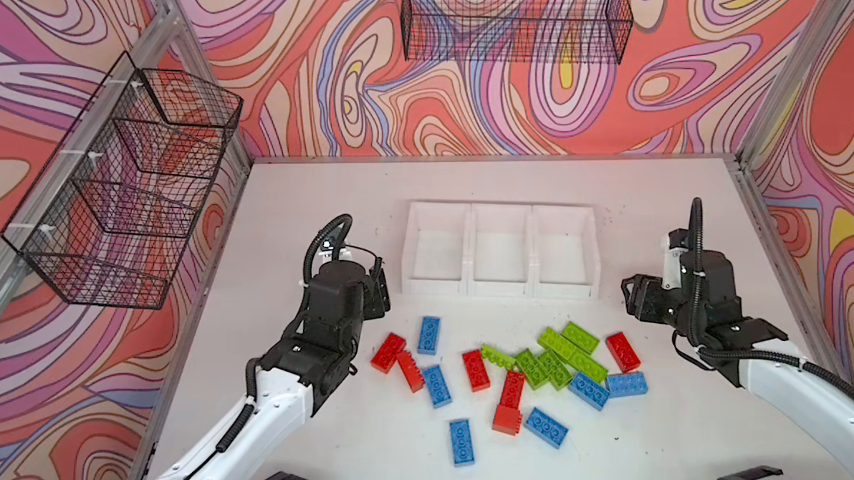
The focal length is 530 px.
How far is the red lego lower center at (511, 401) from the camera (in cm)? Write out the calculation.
Real span ≈ 10.2 cm
Opposite edges: (505, 432), (517, 370)
Span in pixels = √((517 - 505)² + (432 - 370)²) = 63 px
Depth = focal length × real span / span in pixels = 530 × 10.2 / 63 = 85.8 cm
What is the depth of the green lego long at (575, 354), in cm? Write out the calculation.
Real span ≈ 13.1 cm
Opposite edges: (543, 331), (607, 378)
Span in pixels = √((607 - 543)² + (378 - 331)²) = 79 px
Depth = focal length × real span / span in pixels = 530 × 13.1 / 79 = 87.9 cm
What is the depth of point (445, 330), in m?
0.96
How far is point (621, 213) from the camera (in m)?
1.14
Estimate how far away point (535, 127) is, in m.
1.23
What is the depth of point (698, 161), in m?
1.28
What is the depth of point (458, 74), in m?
1.13
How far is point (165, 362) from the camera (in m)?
0.96
